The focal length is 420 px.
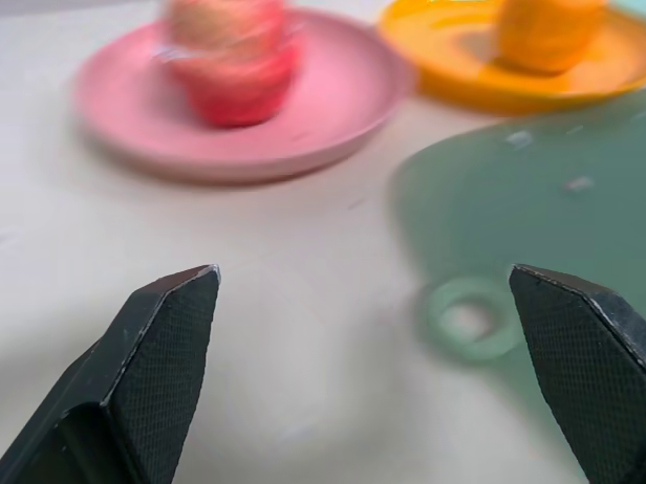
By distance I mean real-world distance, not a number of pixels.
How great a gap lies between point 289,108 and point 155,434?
0.230 m

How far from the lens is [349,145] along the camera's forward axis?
22.3 cm

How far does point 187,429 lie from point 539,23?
1.016ft

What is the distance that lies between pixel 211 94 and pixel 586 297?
21.1 centimetres

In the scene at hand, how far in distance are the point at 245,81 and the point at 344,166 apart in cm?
7.1

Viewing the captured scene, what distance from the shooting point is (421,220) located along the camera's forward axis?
0.198m

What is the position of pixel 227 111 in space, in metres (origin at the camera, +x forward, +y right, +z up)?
(0.236, -0.055, 0.075)

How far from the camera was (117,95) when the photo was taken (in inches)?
9.97

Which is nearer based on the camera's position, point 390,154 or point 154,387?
point 154,387

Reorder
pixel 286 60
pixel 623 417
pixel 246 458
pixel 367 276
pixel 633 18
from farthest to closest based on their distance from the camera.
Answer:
pixel 633 18 > pixel 286 60 > pixel 367 276 > pixel 246 458 > pixel 623 417

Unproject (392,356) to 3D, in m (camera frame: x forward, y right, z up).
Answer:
(0.149, 0.025, -0.042)

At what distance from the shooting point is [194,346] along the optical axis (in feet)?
0.281

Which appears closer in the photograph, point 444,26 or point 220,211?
point 220,211

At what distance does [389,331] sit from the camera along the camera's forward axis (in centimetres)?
15.6

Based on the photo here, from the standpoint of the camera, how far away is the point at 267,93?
235 mm

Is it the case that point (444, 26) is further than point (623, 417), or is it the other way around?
point (444, 26)

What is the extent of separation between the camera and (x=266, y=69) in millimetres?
228

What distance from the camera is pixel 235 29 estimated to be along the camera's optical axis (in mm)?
216

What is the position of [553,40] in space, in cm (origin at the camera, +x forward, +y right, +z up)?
(27.1, 15.3, 13.5)

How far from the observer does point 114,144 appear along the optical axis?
8.56 inches

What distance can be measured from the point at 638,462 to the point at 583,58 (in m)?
0.322

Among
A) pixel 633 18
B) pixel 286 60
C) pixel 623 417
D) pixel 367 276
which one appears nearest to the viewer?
pixel 623 417
